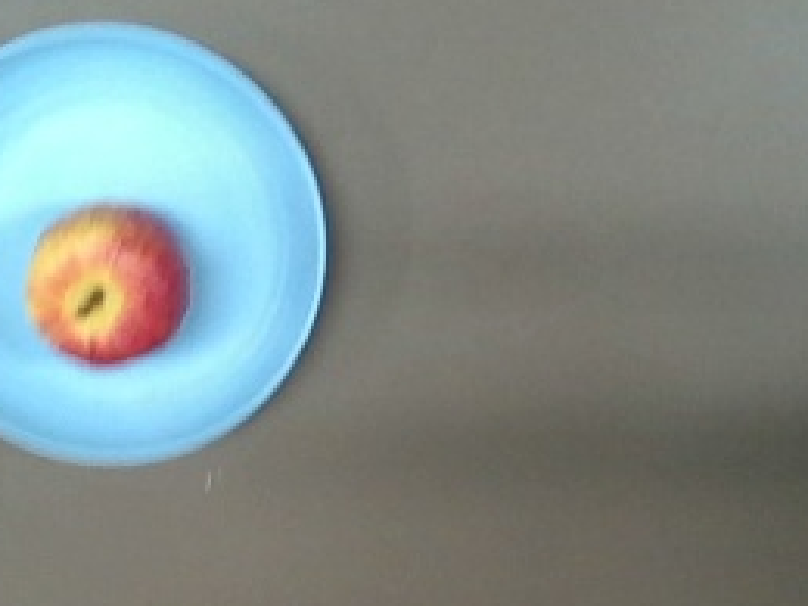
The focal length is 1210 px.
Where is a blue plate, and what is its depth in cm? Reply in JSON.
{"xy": [91, 113], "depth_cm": 55.1}
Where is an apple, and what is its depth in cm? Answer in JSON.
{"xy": [107, 278], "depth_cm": 51.6}
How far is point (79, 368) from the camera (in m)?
0.577
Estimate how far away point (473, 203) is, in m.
0.582
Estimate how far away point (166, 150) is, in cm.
55.7
